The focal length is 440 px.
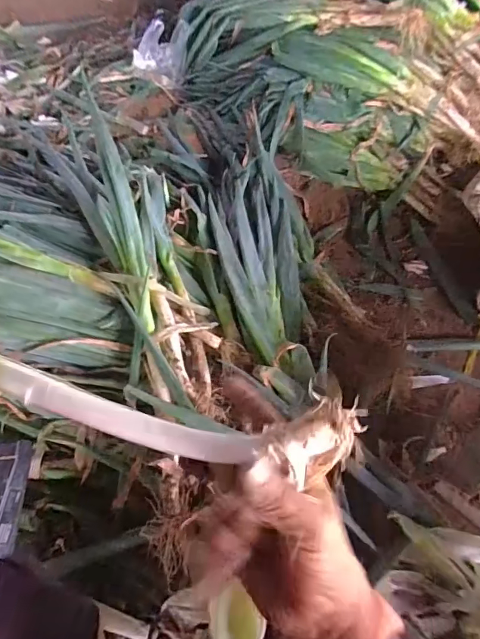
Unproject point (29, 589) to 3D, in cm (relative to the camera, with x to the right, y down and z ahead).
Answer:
(-15.8, 20.3, 33.1)

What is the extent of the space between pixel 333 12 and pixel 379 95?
24.8 centimetres

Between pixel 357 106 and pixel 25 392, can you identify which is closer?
pixel 25 392

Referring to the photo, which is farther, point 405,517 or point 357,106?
point 357,106

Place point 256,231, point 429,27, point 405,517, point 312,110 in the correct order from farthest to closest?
1. point 312,110
2. point 429,27
3. point 256,231
4. point 405,517

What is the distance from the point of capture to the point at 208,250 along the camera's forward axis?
87.7 centimetres

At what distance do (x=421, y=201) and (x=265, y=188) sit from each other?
41.0 cm

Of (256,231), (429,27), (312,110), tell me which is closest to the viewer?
(256,231)

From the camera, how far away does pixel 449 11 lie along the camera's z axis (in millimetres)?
1075

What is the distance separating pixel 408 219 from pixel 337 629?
1074mm

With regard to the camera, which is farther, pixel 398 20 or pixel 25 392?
pixel 398 20

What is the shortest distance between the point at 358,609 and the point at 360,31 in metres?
1.28

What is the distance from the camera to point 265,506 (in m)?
0.25

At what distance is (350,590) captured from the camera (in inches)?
9.92

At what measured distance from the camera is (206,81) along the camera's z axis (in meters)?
1.41

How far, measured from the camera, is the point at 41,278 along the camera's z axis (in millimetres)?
721

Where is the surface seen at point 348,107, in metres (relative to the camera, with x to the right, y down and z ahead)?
(0.290, -0.570, 1.182)

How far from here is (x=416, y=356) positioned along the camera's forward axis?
97.3 cm

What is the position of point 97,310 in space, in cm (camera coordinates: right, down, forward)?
(-23.8, -1.4, 73.4)

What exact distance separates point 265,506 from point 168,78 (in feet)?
5.17

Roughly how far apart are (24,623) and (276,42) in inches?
54.62

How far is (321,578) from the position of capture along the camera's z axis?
249 mm

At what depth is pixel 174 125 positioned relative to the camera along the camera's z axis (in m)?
1.36
